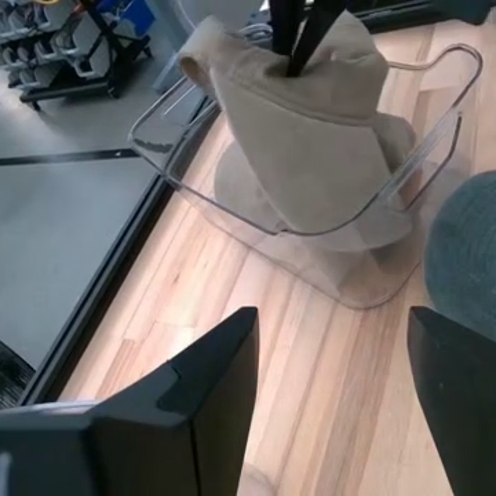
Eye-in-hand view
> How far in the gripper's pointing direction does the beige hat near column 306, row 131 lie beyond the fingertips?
16.3 centimeters
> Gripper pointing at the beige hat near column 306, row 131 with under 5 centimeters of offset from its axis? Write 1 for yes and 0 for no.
1
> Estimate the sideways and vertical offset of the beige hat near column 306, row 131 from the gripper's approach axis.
0.5 centimeters to the left, then 3.3 centimeters up
